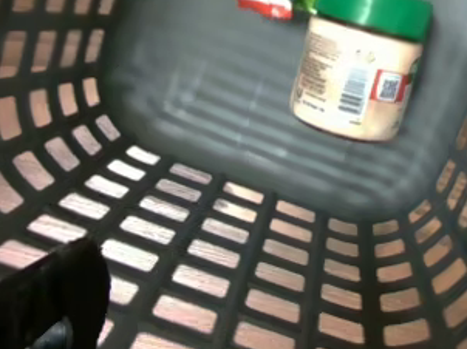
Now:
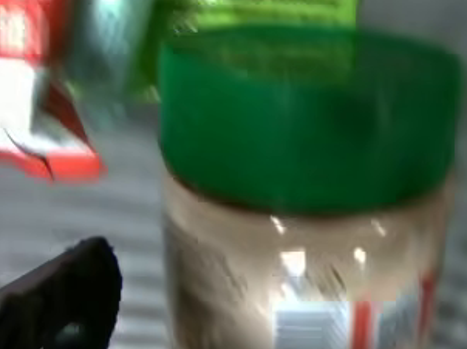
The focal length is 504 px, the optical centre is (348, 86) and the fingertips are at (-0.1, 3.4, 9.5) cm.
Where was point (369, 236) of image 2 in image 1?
[388, 44]
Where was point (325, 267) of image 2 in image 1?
[371, 52]
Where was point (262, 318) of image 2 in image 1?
[344, 68]
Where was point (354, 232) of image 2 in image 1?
[383, 41]
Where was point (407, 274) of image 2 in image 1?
[399, 65]
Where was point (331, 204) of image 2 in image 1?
[377, 28]
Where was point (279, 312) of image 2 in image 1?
[350, 67]
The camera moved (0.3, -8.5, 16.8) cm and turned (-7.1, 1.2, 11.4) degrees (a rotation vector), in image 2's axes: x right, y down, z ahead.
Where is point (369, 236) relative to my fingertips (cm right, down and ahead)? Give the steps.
Same point in image 1: (388, 44)
Lens distortion: small
With the camera's turn undone = (388, 44) rotated by (7.1, -1.2, -11.4) degrees = (363, -26)
Parallax in y = -26 - 236 = -262 px
Pixels from centre = -26 - 86 = -112 px
Depth = (focal length × move down - pixels from centre × move ahead) / parallax = (504 × (-8.5) - (-112) × 16.8) / (-262) = (-4284 - (-1881.6)) / (-262) = -2402.4 / (-262) = 9.2 cm
Right of the camera = (x - centre x) × depth / focal length = (369 - 348) × 9.2 / 504 = 0.4 cm
Down from the camera = (y - centre y) × depth / focal length = (236 - 86) × 9.2 / 504 = 2.7 cm
Offset = (right, down, depth) - fingertips = (0.4, 2.7, 9.2) - (-0.1, 3.4, 9.5) = (0.5, -0.7, -0.3) cm
Is that point where the fingertips would close? yes
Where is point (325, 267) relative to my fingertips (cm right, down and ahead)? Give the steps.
Same point in image 1: (371, 52)
Lens distortion: small
With the camera's turn undone = (371, 52) rotated by (7.1, -1.2, -11.4) degrees = (347, -14)
Parallax in y = -14 - 267 = -281 px
Pixels from centre = -14 - 86 = -100 px
Depth = (focal length × move down - pixels from centre × move ahead) / parallax = (504 × (-8.5) - (-100) × 16.8) / (-281) = (-4284 - (-1680)) / (-281) = -2604 / (-281) = 9.3 cm
Right of the camera = (x - centre x) × depth / focal length = (325 - 348) × 9.3 / 504 = -0.4 cm
Down from the camera = (y - centre y) × depth / focal length = (267 - 86) × 9.3 / 504 = 3.3 cm
Offset = (right, down, depth) - fingertips = (-0.4, 3.3, 9.3) - (-0.1, 3.4, 9.5) = (-0.3, -0.1, -0.2) cm
Is that point where the fingertips would close? yes
